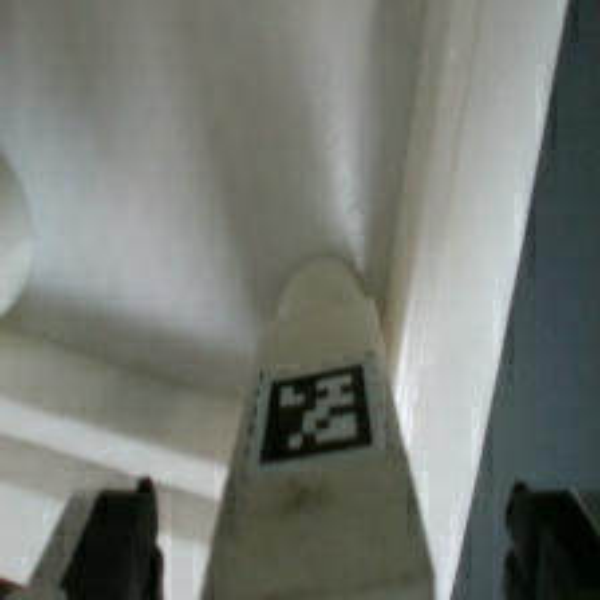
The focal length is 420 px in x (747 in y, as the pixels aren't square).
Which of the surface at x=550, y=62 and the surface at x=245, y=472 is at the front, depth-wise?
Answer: the surface at x=245, y=472
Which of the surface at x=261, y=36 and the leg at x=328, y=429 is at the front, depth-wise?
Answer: the leg at x=328, y=429
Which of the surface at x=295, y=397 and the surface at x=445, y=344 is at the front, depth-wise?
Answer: the surface at x=295, y=397
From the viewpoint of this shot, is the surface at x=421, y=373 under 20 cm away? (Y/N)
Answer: Y
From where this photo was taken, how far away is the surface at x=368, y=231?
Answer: 13.7 cm
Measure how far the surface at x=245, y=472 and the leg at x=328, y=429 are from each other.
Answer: 1.6 cm
